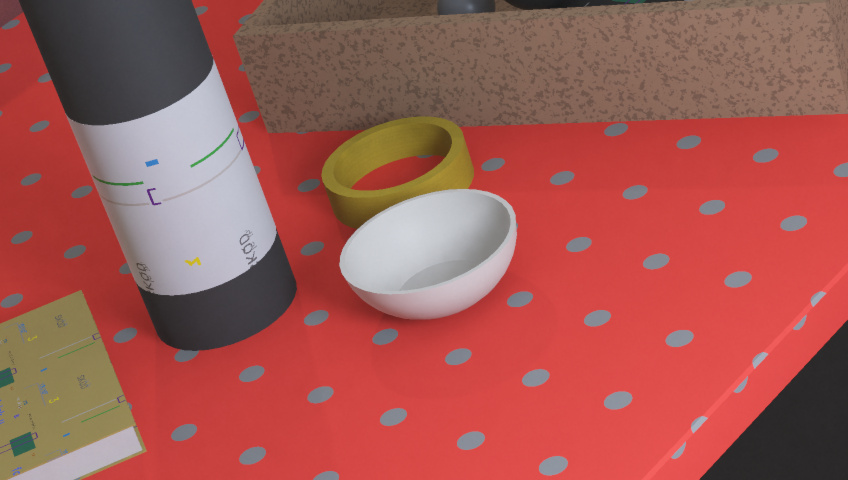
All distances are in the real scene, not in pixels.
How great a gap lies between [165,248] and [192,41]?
0.396 ft

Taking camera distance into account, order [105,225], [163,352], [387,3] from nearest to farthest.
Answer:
1. [163,352]
2. [105,225]
3. [387,3]

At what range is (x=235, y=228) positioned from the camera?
4.265ft

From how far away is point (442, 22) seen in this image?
1.430 m

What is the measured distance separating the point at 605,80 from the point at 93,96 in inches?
13.05

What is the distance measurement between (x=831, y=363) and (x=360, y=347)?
106.1 cm

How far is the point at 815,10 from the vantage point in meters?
1.318

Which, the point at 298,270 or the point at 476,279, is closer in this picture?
the point at 476,279

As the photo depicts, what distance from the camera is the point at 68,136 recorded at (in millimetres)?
1618

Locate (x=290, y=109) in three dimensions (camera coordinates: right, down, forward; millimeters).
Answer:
(-88, -86, 1517)

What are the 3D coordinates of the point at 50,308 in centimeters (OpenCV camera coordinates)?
(-22.4, 4.1, 138.1)

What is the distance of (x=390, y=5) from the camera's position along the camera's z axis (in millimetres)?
1644

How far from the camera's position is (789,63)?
4.416 ft

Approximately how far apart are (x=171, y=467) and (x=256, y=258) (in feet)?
0.463

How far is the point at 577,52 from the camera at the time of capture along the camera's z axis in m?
1.400

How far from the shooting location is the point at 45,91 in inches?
66.64

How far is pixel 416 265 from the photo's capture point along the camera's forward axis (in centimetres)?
133.1

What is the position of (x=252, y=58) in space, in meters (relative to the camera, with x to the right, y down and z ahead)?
(-0.112, -0.119, 1.504)

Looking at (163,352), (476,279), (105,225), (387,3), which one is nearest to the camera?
(476,279)

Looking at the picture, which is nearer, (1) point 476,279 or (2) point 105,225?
(1) point 476,279

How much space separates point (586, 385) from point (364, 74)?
1.162ft

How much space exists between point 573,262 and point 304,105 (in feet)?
0.936
